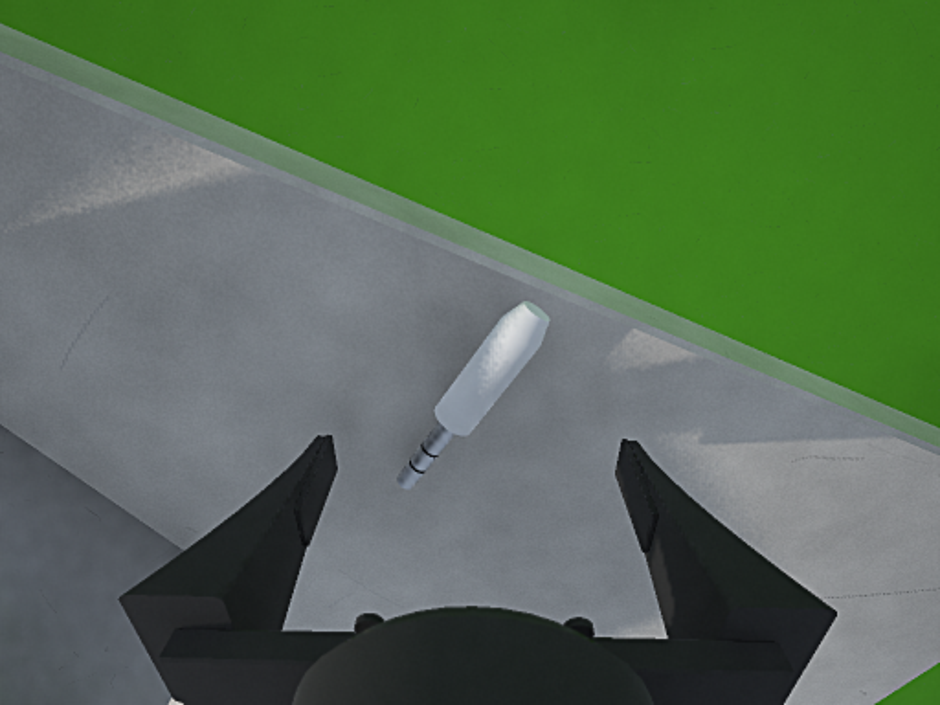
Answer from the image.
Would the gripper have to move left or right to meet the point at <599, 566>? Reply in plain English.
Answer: Confirmed: right.
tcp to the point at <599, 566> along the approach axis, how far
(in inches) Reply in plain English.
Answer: Close to 0.4 inches.
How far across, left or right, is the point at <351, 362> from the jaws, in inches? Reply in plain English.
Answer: Probably 1.4 inches left.
